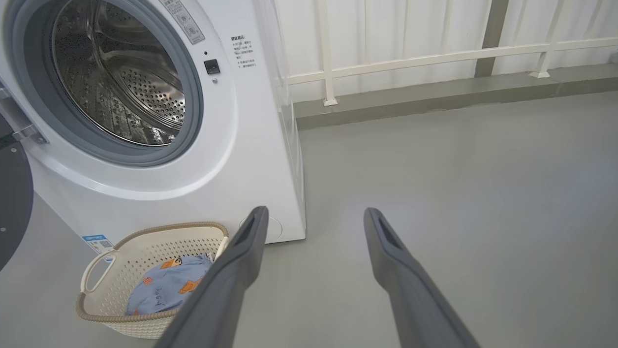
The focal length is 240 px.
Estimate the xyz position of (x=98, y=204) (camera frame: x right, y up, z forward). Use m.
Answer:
(-0.466, -0.067, 0.525)

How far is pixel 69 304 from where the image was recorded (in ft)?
1.879

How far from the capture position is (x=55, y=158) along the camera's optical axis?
18.52 inches

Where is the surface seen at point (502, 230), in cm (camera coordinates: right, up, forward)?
(45.8, -13.3, 57.1)

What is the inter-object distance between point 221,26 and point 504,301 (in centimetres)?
67.5

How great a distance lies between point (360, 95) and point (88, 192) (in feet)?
3.829

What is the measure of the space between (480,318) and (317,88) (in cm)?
110.5

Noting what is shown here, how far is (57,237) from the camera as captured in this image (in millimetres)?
797

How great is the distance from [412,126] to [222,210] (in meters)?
0.883

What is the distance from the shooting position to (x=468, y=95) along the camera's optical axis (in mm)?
1113

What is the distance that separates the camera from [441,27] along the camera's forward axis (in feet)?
3.567

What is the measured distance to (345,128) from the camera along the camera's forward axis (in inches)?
45.64

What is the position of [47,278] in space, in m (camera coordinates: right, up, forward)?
(-0.750, -0.300, 0.655)

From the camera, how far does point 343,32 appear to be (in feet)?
3.615

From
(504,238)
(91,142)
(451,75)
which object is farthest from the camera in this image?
(451,75)

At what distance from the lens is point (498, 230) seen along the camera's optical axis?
57.3 cm

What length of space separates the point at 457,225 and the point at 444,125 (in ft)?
1.918

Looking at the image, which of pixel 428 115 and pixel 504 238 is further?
pixel 428 115

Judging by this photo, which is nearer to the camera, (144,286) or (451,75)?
(144,286)

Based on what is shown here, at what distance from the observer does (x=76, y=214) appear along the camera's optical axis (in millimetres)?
544

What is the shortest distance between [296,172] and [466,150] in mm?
644

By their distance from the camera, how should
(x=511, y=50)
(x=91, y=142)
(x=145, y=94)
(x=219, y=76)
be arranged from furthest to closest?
(x=511, y=50), (x=145, y=94), (x=91, y=142), (x=219, y=76)
